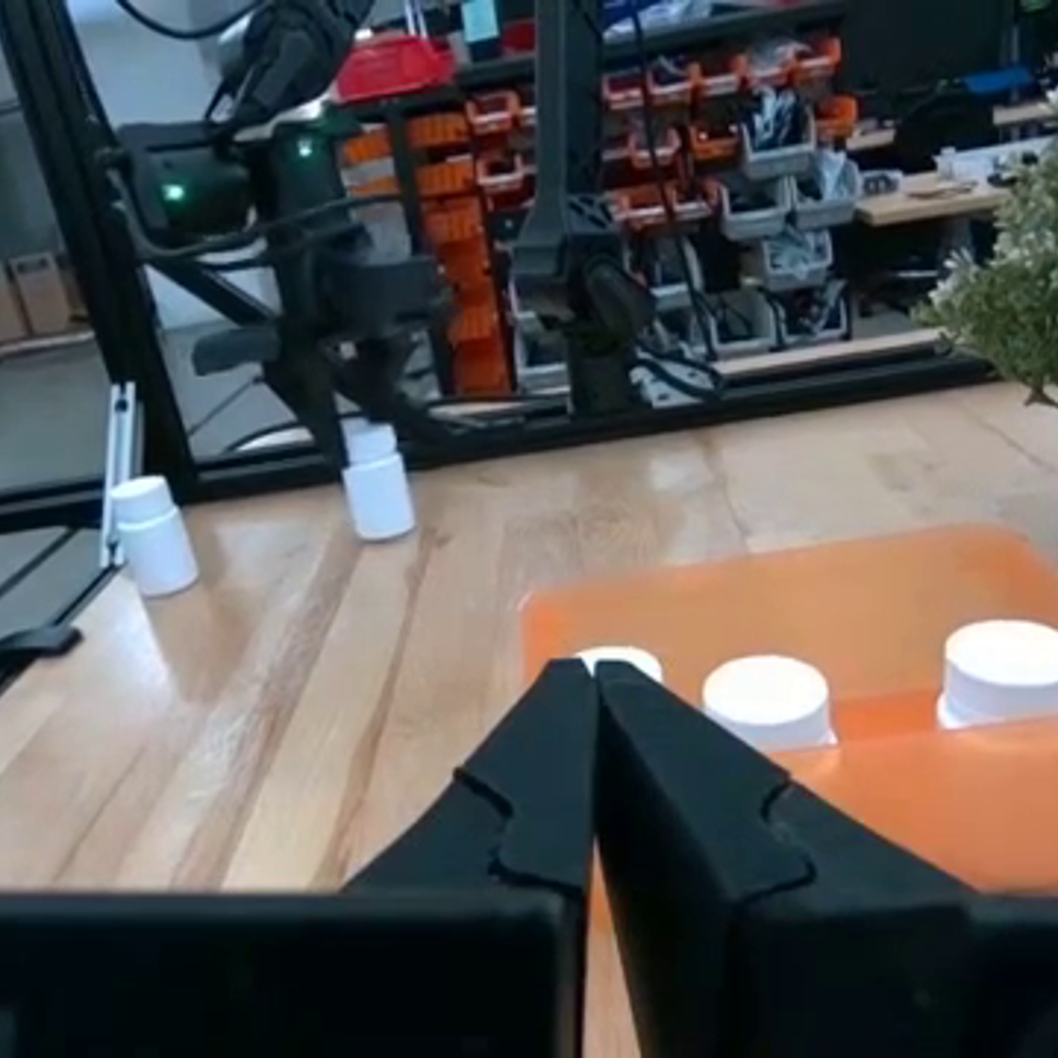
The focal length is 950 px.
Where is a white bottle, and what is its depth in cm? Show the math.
Pixel: (157, 548)
Opposite edges: (133, 479), (170, 591)
Size in pixels = sqrt((170 - 133)**2 + (591 - 479)**2) = 118 px
Actual size ~ 7.5 cm
Depth = focal length * actual size / size in pixels = 950 * 7.5 / 118 = 60.4 cm
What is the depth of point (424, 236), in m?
2.734
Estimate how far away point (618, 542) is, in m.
0.567
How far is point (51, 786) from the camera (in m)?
0.429
